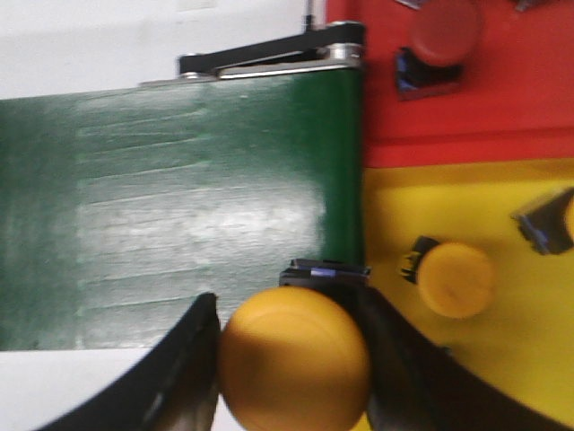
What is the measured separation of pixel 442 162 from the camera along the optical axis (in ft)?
0.891

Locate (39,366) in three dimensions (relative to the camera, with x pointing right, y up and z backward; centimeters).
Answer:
(-18.5, -12.2, -33.6)

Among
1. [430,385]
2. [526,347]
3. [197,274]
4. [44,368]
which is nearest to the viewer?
[430,385]

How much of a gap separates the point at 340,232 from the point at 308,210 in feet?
0.069

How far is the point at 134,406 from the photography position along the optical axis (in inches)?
2.67

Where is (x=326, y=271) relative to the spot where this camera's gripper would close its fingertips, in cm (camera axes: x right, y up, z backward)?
(0.9, 1.3, -1.0)

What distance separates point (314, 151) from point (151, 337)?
0.454 ft

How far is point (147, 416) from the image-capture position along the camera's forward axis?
0.215ft

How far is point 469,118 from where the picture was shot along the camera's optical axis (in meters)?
0.299

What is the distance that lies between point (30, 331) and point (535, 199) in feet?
1.057

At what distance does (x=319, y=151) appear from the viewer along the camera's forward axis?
0.243m

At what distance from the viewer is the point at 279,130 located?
0.808 ft

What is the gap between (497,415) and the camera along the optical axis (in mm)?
65

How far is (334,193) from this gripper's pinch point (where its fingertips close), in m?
0.132

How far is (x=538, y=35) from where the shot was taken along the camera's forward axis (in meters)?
0.298

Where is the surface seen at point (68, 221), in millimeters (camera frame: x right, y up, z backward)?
(-126, -9, -259)

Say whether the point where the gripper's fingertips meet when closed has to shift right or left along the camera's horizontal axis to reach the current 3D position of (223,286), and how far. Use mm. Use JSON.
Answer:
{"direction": "left", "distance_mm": 37}

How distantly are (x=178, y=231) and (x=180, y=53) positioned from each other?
15.3 cm

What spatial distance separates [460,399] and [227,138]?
7.97 inches

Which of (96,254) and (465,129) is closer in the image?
(96,254)

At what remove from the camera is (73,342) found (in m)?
0.256

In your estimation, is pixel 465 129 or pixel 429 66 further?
pixel 465 129

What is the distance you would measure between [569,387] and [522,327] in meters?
0.046

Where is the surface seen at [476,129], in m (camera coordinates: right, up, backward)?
(0.129, 0.051, -0.299)

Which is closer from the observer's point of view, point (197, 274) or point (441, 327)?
point (197, 274)

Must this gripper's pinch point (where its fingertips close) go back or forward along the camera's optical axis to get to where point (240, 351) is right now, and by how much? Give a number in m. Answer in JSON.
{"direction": "back", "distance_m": 0.031}

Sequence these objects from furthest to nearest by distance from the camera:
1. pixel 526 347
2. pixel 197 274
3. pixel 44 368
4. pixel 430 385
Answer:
pixel 44 368
pixel 526 347
pixel 197 274
pixel 430 385
